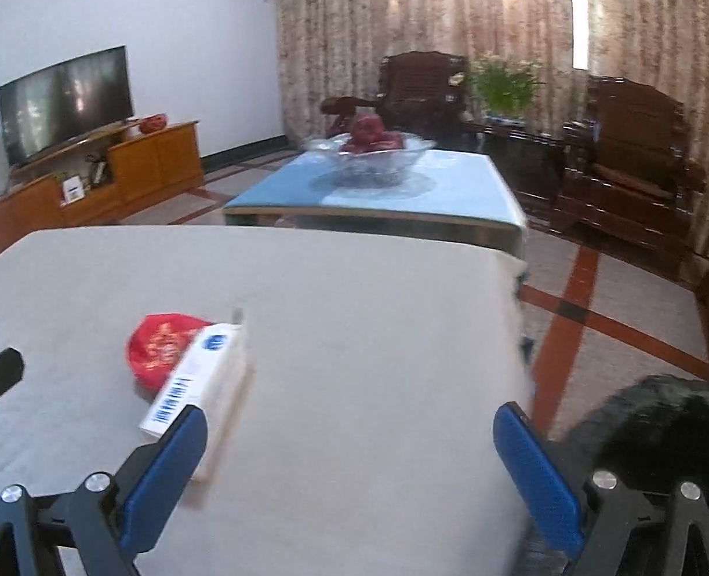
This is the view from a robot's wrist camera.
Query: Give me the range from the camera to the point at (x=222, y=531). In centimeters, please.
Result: 17.3 cm
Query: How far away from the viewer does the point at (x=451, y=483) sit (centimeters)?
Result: 20.0 cm
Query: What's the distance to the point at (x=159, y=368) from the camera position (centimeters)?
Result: 26.5 cm
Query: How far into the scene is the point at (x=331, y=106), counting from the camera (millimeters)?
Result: 2326 mm
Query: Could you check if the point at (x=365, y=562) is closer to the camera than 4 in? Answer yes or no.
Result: No
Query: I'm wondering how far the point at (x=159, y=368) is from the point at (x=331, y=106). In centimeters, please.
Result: 247.9 cm
